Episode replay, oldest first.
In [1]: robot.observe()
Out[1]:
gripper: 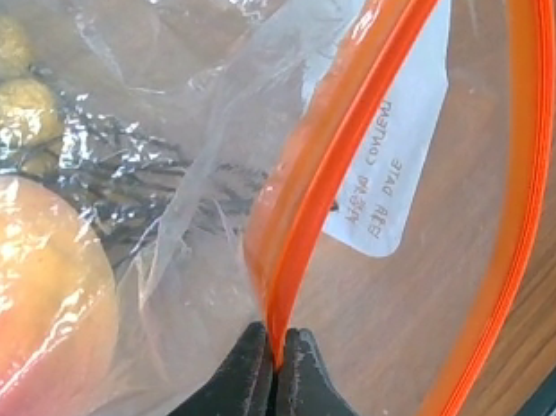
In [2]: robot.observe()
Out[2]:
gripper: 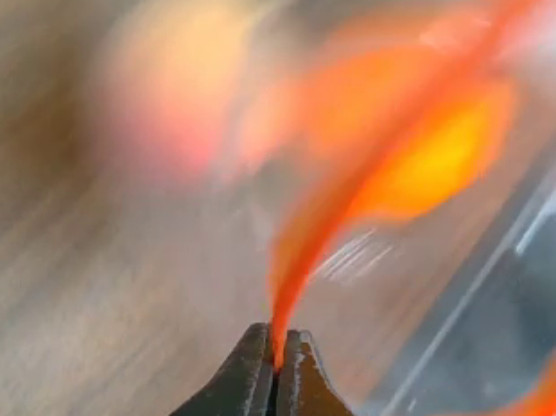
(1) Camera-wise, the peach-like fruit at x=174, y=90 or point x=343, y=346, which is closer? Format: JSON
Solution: {"value": "peach-like fruit at x=174, y=90"}
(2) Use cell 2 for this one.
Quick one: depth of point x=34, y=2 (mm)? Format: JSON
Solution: {"value_mm": 356}
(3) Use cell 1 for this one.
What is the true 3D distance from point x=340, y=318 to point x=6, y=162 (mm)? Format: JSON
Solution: {"value_mm": 185}
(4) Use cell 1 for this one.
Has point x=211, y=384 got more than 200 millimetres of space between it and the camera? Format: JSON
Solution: {"value": false}
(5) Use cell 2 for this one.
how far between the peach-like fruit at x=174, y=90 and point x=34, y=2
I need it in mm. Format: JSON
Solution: {"value_mm": 86}
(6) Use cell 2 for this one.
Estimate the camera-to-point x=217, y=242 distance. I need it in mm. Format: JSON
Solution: {"value_mm": 417}
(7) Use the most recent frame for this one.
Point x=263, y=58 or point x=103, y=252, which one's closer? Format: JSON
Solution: {"value": "point x=103, y=252"}
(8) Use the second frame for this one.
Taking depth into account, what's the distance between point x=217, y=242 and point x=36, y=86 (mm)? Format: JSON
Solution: {"value_mm": 132}
